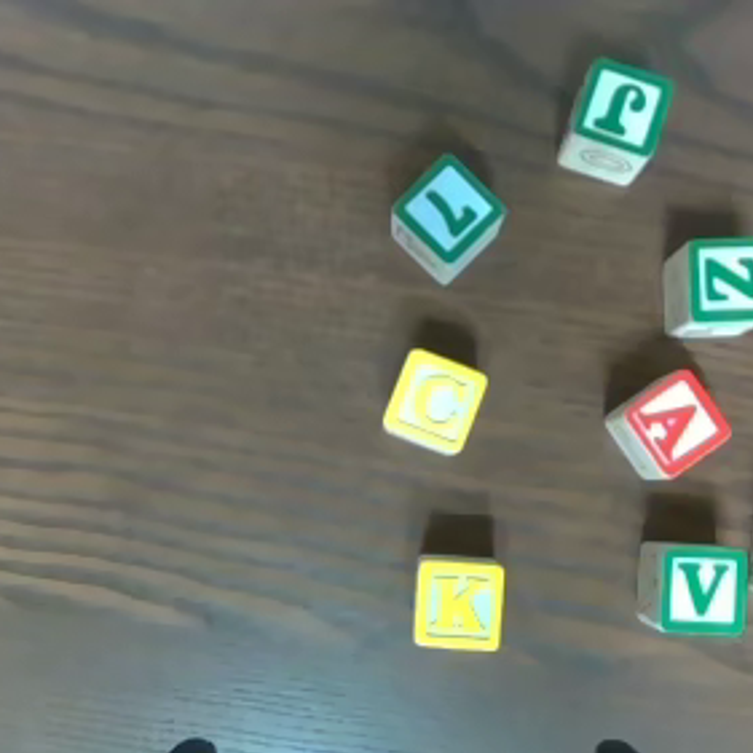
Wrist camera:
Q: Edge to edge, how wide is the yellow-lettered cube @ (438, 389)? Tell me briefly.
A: The yellow-lettered cube @ (438, 389): about 0.028 m.
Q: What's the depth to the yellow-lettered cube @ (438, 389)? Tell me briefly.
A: Around 0.307 m.
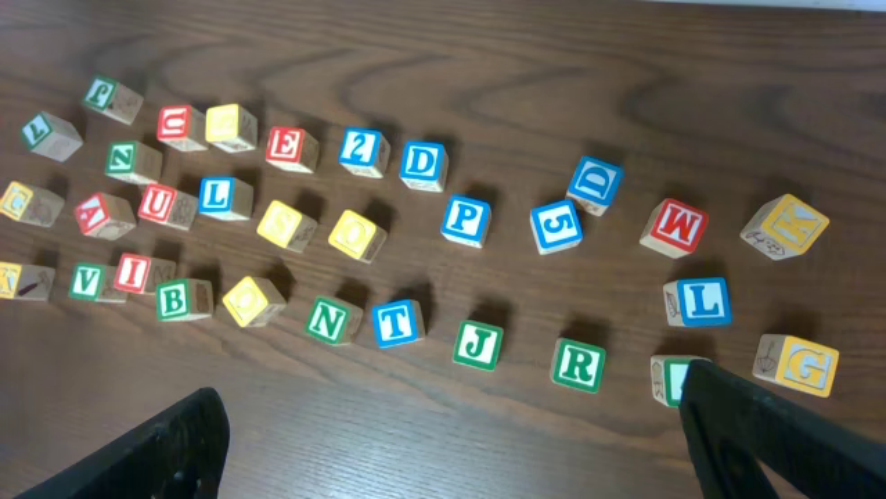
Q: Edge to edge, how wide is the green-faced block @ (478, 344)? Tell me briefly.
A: The green-faced block @ (478, 344): about 0.030 m.
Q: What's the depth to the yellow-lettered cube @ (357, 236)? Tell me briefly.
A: Around 0.342 m.
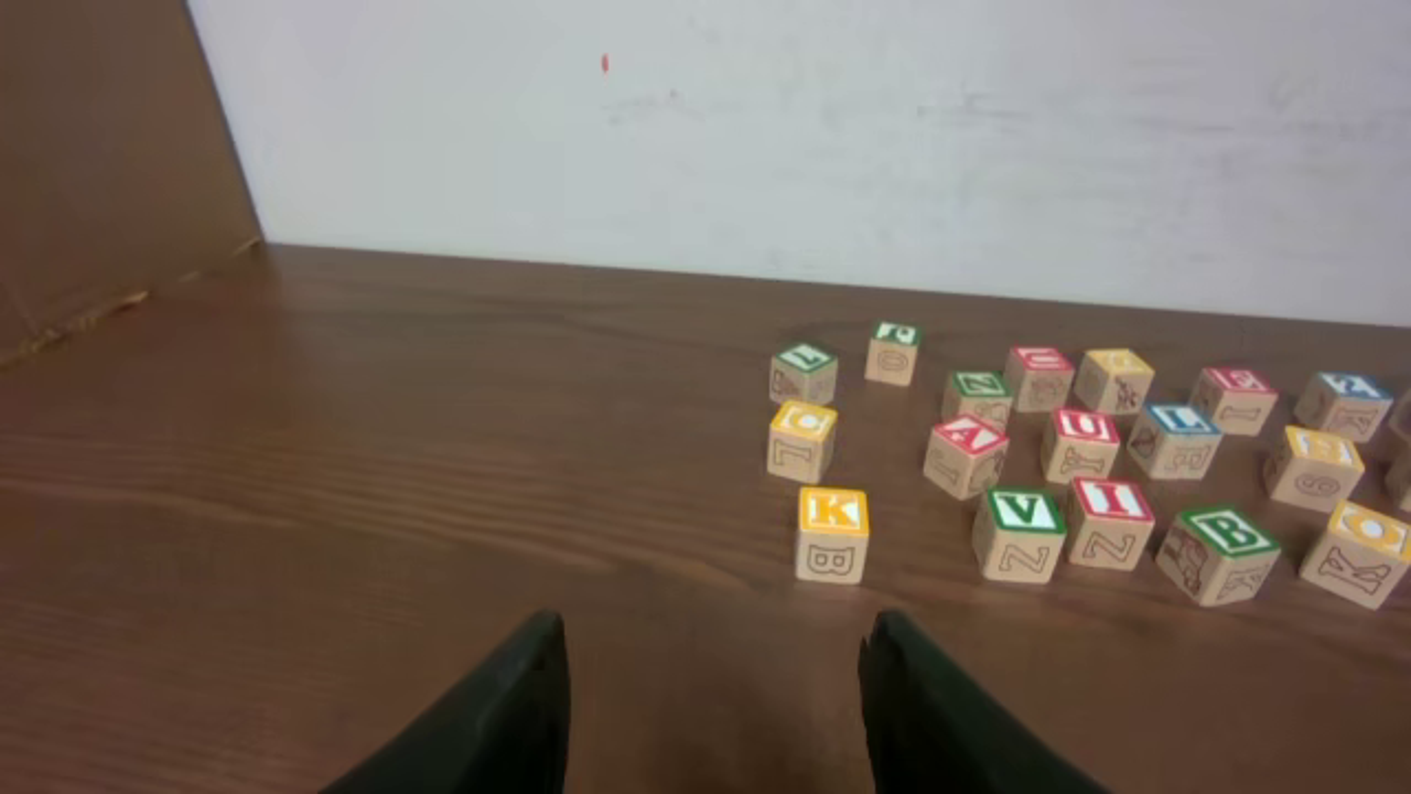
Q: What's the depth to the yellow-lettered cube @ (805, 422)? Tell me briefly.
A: Around 0.378 m.
